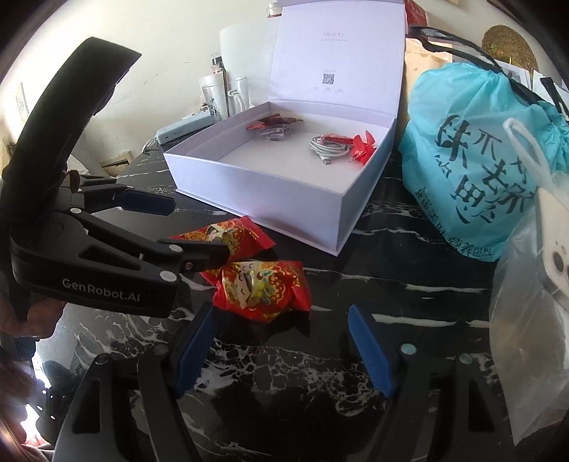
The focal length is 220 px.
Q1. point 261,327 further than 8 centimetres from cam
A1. Yes.

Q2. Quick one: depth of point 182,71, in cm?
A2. 49.0 centimetres from the camera.

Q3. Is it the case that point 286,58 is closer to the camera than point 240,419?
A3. No.

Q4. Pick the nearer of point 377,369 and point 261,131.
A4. Point 377,369, I think.

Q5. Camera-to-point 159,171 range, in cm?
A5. The camera is 32.4 centimetres from point 159,171.

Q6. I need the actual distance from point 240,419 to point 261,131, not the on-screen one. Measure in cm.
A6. I get 35.9 centimetres.

